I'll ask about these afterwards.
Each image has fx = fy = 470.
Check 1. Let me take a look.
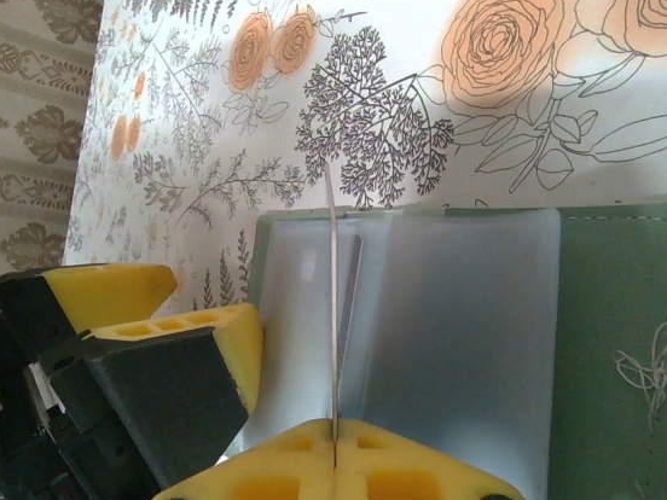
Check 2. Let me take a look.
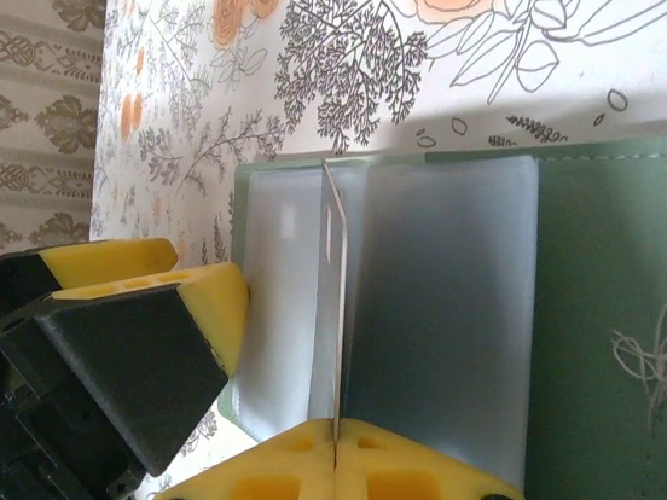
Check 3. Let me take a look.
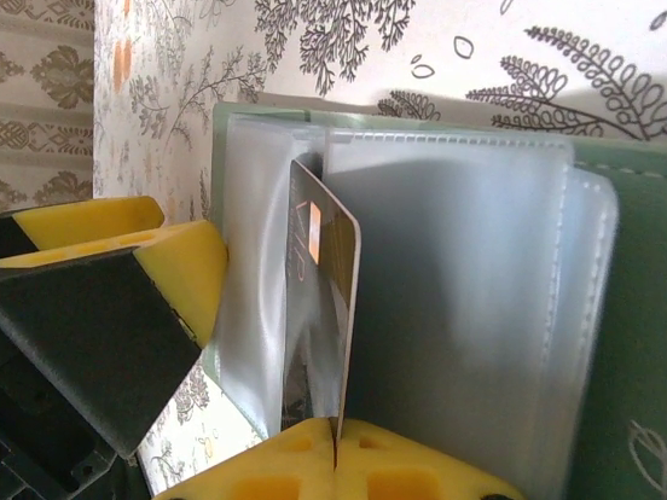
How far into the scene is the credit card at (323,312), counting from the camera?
From where the picture was taken, the credit card at (323,312) is about 9.8 cm away.
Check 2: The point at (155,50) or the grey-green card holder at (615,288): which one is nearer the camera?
The nearer to the camera, of the point at (155,50) and the grey-green card holder at (615,288), is the grey-green card holder at (615,288).
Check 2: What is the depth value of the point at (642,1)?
Looking through the camera, the point at (642,1) is about 8.0 cm away.
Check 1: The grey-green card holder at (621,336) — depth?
By my estimate, the grey-green card holder at (621,336) is 9.9 cm from the camera.
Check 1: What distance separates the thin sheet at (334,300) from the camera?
The depth at the thin sheet at (334,300) is 16.3 cm.
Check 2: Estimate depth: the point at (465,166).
The z-distance from the camera to the point at (465,166) is 9.7 cm.
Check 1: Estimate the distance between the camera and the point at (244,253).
The camera sees the point at (244,253) at a depth of 22.2 cm.
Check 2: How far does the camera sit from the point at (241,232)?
Looking through the camera, the point at (241,232) is about 18.2 cm away.
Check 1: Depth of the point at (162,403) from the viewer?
The range from the camera to the point at (162,403) is 14.0 cm.
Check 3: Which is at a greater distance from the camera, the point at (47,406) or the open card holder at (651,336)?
Out of the point at (47,406) and the open card holder at (651,336), the one further from the camera is the point at (47,406).
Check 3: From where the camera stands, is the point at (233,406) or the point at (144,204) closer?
Between the point at (233,406) and the point at (144,204), the one closer to the camera is the point at (233,406).
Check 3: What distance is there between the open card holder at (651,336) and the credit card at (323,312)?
The open card holder at (651,336) and the credit card at (323,312) sit about 5.8 cm from each other.
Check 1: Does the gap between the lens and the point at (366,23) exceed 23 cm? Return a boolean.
False
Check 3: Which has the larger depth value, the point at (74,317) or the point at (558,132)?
Of the pair the point at (74,317) and the point at (558,132), the one farther out is the point at (74,317).
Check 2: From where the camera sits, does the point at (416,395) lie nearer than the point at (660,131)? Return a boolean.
False
